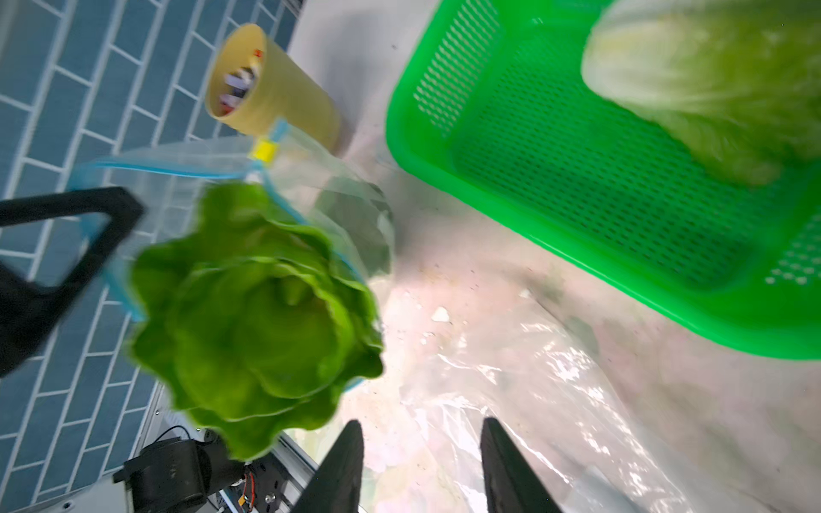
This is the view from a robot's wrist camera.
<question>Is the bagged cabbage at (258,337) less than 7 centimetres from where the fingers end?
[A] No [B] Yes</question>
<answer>[A] No</answer>
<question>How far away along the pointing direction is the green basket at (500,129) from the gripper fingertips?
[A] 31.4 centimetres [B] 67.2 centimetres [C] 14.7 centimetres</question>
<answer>[A] 31.4 centimetres</answer>
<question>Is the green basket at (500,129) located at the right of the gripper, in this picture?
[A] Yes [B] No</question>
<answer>[A] Yes</answer>
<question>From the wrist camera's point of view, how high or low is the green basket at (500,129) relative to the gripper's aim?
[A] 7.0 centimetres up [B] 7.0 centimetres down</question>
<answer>[A] 7.0 centimetres up</answer>
